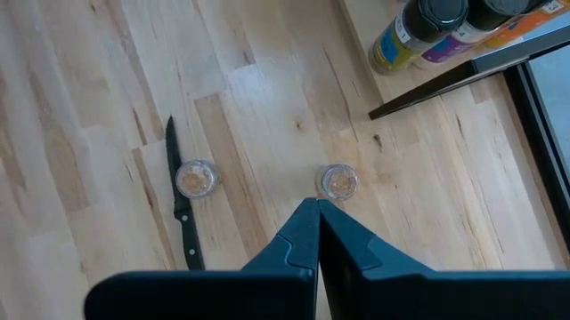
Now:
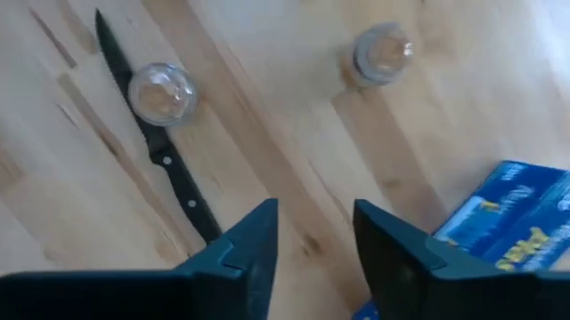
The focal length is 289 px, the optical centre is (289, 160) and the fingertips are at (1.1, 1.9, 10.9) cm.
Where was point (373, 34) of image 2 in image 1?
[333, 170]
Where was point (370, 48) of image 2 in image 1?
[331, 177]
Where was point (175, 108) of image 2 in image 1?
[201, 189]
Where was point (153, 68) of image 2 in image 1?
[195, 163]
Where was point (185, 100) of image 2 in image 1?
[209, 186]
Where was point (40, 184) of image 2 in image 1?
[95, 214]
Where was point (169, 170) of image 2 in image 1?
[184, 225]
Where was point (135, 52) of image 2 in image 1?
[186, 147]
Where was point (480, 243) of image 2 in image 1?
out of view
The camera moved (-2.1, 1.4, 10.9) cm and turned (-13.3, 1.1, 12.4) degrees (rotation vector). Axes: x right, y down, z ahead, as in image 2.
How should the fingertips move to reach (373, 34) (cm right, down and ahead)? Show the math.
Same point in image 1: (333, 170)
Lens distortion: small
Without the rotation = (333, 170) rotated by (13.3, -1.1, -12.4) degrees = (322, 93)
Shift in y = 93 - 34 = 59 px
Pixels from centre = 93 - 160 = -67 px
Depth = (focal length * move down - pixels from centre * move ahead) / shift = (289 * 1.4 - (-67) * 10.9) / 59 = (404.6 - (-730.3)) / 59 = 1134.9 / 59 = 19.2 cm
Right of the camera = (x - centre x) * depth / focal length = (373 - 289) * 19.2 / 289 = 5.6 cm
Down from the camera = (y - centre y) * depth / focal length = (34 - 160) * 19.2 / 289 = -8.4 cm
From the fingertips = (right, down, depth) - fingertips = (5.6, -8.4, 19.2) - (1.1, 1.9, 10.9) = (4.5, -10.3, 8.3) cm
Between the fingers? no
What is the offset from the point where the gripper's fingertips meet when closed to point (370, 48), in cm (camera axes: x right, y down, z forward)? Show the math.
Same point in image 1: (331, 177)
Lens distortion: small
Without the rotation = (331, 177) rotated by (13.3, -1.1, -12.4) degrees = (321, 101)
Shift in y = 101 - 48 = 53 px
Pixels from centre = 101 - 160 = -59 px
Depth = (focal length * move down - pixels from centre * move ahead) / shift = (289 * 1.4 - (-59) * 10.9) / 53 = (404.6 - (-643.1)) / 53 = 1047.7 / 53 = 19.8 cm
Right of the camera = (x - centre x) * depth / focal length = (370 - 289) * 19.8 / 289 = 5.5 cm
Down from the camera = (y - centre y) * depth / focal length = (48 - 160) * 19.8 / 289 = -7.7 cm
From the fingertips = (right, down, depth) - fingertips = (5.5, -7.7, 19.8) - (1.1, 1.9, 10.9) = (4.4, -9.6, 8.9) cm
Between the fingers? no
